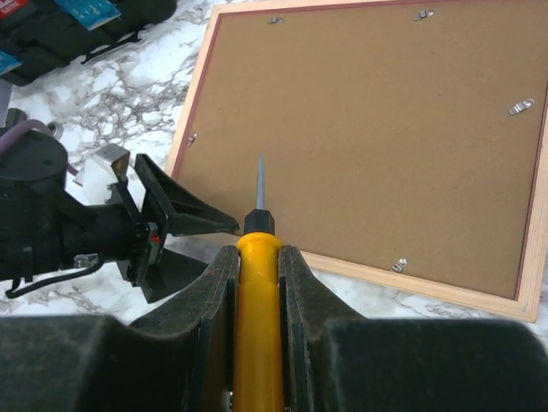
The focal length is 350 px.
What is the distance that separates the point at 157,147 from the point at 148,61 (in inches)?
6.26

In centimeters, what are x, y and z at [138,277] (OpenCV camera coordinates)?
(-12.9, 6.8, 33.3)

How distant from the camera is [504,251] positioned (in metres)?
0.32

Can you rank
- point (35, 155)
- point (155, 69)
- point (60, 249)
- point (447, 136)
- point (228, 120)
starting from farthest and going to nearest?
point (155, 69) → point (228, 120) → point (447, 136) → point (60, 249) → point (35, 155)

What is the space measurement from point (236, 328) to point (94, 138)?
1.890ft

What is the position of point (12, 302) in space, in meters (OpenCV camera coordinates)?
(-0.433, 0.160, 0.576)

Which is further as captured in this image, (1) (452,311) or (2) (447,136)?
(2) (447,136)

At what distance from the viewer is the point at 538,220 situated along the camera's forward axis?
1.037 ft

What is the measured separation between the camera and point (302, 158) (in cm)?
41.4

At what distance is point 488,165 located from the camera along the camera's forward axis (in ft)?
1.11

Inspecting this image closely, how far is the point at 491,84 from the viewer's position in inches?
14.11

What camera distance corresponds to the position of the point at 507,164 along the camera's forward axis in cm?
33.4

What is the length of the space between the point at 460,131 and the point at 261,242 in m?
0.31

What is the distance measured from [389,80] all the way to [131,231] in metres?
0.32

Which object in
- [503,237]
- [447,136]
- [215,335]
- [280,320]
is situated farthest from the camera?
[447,136]

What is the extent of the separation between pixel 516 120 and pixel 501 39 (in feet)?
0.30

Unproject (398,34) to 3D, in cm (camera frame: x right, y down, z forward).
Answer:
(14.5, -19.9, 40.5)

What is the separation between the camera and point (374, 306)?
1.169ft

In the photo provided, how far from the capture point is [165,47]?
1.847ft

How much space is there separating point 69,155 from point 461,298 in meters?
0.62

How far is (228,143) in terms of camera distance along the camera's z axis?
1.508 ft

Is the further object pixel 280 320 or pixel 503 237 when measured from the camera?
pixel 503 237

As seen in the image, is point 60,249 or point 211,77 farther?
point 211,77
